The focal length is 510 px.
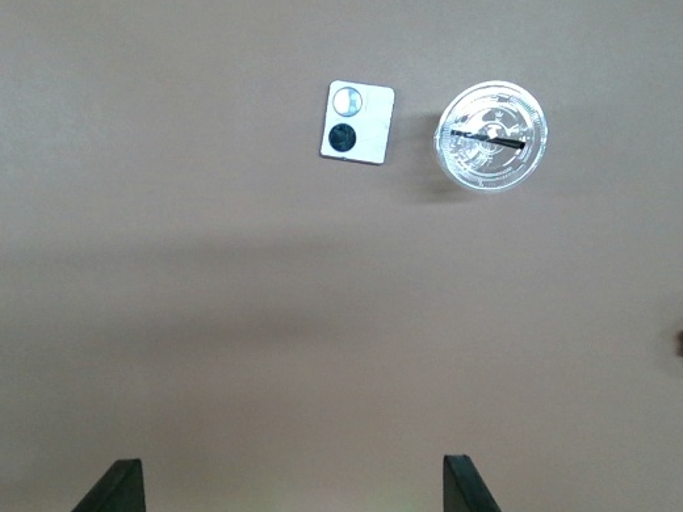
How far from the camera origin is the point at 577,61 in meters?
0.581

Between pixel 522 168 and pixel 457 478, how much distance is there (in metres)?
0.386

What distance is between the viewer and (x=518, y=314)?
642 millimetres

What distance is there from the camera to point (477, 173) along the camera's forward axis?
48.8 centimetres

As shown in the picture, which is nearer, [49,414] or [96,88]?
[96,88]

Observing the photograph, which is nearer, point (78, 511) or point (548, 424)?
point (78, 511)

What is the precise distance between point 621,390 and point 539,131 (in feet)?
1.278

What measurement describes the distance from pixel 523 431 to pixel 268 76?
0.556 metres

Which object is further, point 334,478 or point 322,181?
point 334,478

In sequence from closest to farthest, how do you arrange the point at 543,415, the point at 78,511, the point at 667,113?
the point at 78,511 < the point at 667,113 < the point at 543,415

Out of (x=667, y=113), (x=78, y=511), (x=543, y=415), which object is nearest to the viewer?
(x=78, y=511)

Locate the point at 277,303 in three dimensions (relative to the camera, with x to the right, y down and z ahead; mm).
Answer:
(-82, 62, 653)

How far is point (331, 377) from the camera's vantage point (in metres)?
0.670

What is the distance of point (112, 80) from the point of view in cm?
60.7

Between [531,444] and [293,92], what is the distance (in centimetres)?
54.8

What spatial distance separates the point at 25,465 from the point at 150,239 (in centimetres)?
40.6

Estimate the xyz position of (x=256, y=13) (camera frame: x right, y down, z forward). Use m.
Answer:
(-0.096, -0.275, 0.585)

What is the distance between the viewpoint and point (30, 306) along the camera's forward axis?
669mm

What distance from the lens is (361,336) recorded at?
0.657 m

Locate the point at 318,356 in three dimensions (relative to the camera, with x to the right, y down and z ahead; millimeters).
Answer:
(-30, 133, 665)

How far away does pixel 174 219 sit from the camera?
0.637 m

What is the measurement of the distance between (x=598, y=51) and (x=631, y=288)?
11.02 inches

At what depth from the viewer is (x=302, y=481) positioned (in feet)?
2.311
